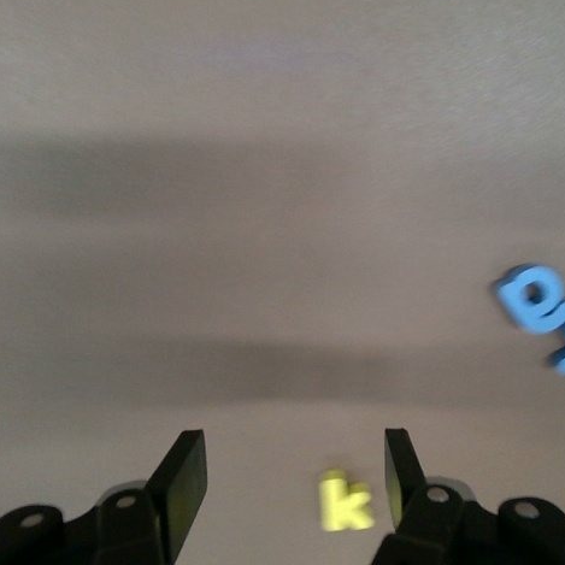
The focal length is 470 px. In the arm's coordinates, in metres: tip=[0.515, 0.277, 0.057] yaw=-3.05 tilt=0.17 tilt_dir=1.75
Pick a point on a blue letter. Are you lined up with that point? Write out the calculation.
Blue letter: pixel (541, 311)
Going straight down, the gripper lands at: (299, 365)
Offset right in the picture: about 0.112 m
Offset up in the picture: about 0.028 m
Picture right, in the arm's axes = (cos(yaw), sin(yaw)) = (cos(-3.05), sin(-3.05)) = (-0.996, -0.091)
Picture up, in the arm's axes = (-sin(yaw), cos(yaw)) = (0.091, -0.996)
Move = offset right * picture right + offset up * picture up = 0.112 * (-0.996, -0.091) + 0.028 * (0.091, -0.996) = (-0.109, -0.038) m
Target = tip + move = (0.515, 0.277) + (-0.109, -0.038) = (0.406, 0.239) m
Length of the move = sqrt((-0.109)^2 + (-0.038)^2) = 0.115 m
Lined up (within 0.02 m)? 0.115 >= 0.02, so no
